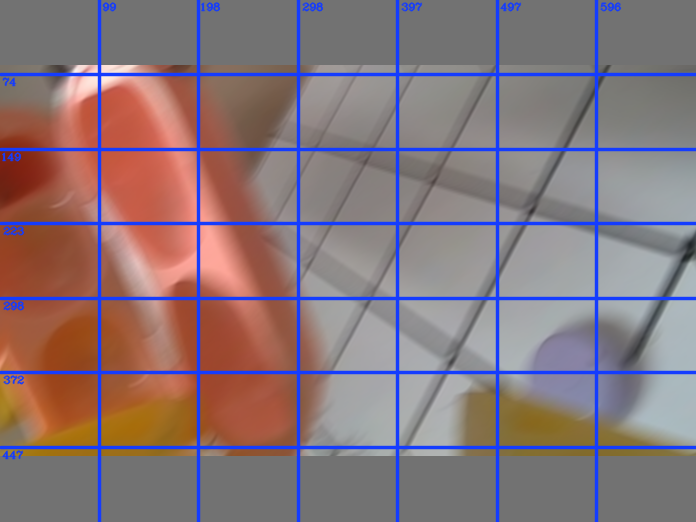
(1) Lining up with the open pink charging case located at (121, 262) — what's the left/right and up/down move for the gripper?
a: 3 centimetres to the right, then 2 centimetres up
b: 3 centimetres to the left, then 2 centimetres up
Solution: b: 3 centimetres to the left, then 2 centimetres up
